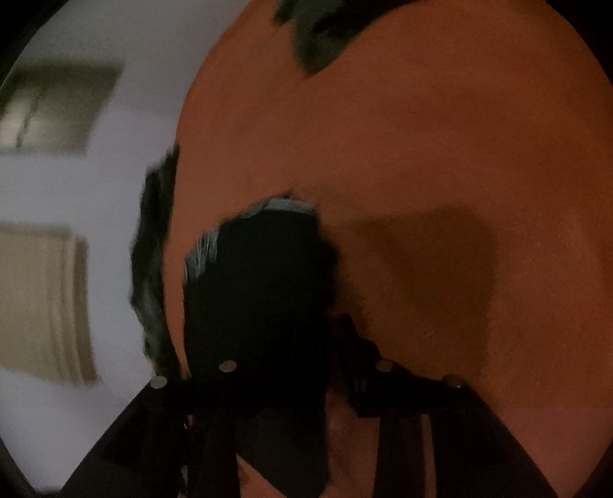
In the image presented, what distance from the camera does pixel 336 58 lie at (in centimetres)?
13.9

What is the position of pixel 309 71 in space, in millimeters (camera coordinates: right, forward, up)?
(2, 163, 167)

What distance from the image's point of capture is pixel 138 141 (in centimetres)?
72.8

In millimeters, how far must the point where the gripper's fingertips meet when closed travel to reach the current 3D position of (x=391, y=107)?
137

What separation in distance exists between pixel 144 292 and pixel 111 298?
1.090 ft

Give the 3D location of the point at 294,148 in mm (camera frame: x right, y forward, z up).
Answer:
(-10, 177, 89)

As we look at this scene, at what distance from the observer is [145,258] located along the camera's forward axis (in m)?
0.585

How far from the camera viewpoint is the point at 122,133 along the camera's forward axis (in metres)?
0.677

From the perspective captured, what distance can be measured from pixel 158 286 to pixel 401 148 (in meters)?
0.670

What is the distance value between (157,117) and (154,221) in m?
0.623

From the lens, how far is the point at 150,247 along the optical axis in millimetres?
585

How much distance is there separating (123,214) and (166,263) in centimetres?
43.1

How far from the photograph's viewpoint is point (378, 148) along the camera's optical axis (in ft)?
0.398

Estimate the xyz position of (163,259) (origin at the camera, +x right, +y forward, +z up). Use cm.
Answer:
(-41.3, 58.8, -0.5)

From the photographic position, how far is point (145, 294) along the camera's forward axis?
0.542m

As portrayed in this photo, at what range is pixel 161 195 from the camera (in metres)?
0.547

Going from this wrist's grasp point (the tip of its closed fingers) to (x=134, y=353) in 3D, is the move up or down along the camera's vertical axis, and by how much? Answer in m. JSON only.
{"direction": "down", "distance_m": 0.352}

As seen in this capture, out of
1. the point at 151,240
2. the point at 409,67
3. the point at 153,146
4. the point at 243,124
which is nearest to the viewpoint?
the point at 409,67

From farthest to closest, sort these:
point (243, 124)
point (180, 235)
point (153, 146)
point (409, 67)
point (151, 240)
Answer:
1. point (153, 146)
2. point (151, 240)
3. point (180, 235)
4. point (243, 124)
5. point (409, 67)

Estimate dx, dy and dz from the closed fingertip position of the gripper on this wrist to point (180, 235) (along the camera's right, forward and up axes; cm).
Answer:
(-26.1, 30.5, 8.3)

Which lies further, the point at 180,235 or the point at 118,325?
the point at 118,325

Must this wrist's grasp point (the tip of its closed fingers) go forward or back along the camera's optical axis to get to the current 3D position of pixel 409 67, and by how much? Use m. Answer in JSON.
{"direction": "back", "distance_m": 0.030}

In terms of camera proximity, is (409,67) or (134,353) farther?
(134,353)

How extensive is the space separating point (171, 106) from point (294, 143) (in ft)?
3.543

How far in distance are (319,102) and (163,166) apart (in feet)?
2.050

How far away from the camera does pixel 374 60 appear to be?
116 mm
